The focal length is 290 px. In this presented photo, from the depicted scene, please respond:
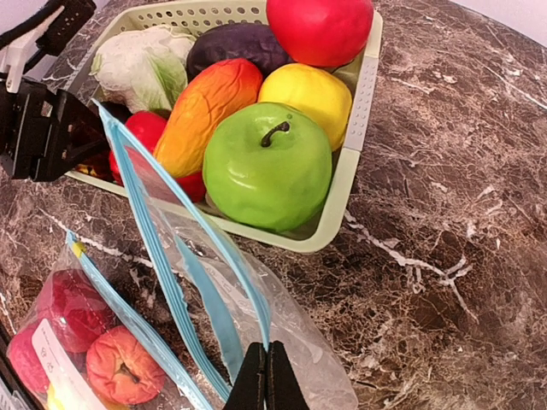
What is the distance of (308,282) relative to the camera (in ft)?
0.732

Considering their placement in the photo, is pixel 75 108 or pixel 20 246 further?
pixel 20 246

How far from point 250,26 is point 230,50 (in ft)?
0.111

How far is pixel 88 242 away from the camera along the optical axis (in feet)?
0.911

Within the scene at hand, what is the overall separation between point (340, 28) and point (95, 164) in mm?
222

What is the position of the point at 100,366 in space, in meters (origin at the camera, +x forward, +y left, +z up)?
(0.168, 0.120, -0.116)

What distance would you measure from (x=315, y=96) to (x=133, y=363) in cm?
22.8

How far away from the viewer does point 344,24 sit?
153 millimetres

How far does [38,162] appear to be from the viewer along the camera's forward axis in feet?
0.543

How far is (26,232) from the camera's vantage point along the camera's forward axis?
1.007ft

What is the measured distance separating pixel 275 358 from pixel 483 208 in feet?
0.762

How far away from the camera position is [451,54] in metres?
0.261

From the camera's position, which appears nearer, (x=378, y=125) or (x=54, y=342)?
(x=54, y=342)

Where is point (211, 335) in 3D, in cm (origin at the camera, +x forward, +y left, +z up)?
(22.3, 4.4, -10.7)

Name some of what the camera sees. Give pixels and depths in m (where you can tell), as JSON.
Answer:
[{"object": "green apple", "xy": [267, 166], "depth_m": 0.151}, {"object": "empty zip-top bag", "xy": [299, 342]}]

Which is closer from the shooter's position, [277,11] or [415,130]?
[277,11]

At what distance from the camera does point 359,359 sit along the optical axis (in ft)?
0.645

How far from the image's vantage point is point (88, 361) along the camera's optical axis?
16.8cm
